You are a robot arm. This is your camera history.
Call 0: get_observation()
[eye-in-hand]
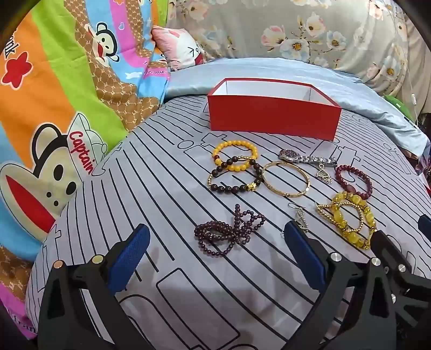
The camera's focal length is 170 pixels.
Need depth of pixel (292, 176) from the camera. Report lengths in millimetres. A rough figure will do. 191 millimeters
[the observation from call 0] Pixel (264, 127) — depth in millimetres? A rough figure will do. 261 millimeters
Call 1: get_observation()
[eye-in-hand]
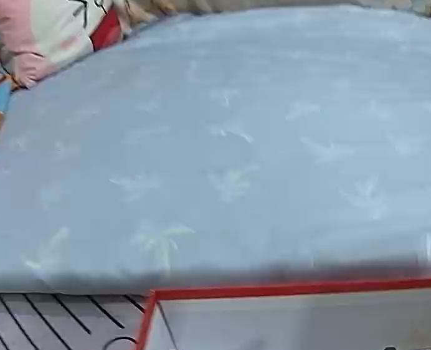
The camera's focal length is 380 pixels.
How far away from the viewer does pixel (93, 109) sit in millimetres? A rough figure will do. 479 millimeters
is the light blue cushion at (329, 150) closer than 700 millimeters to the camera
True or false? True
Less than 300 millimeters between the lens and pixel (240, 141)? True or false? False
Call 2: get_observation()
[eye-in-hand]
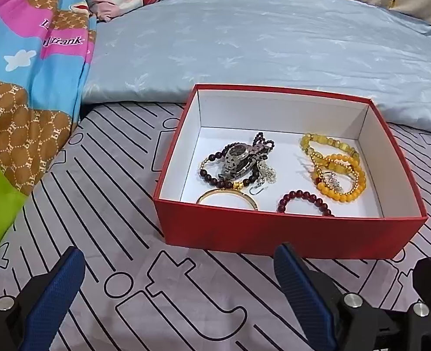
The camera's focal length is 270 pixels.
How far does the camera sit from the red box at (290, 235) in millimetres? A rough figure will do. 197 millimeters
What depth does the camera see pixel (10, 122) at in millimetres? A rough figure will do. 311 millimeters
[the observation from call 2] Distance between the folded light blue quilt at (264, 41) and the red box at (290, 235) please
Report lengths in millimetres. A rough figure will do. 432 millimeters
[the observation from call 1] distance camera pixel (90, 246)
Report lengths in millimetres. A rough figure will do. 258 millimeters
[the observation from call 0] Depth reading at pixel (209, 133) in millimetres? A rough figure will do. 282 millimeters
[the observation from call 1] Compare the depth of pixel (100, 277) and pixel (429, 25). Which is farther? Pixel (429, 25)
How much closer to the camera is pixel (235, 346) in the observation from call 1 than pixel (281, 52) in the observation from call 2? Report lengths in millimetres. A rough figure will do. 251 millimeters
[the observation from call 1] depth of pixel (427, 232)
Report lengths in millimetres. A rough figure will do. 234 millimeters
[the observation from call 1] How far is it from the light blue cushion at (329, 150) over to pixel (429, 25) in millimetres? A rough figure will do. 707 millimeters
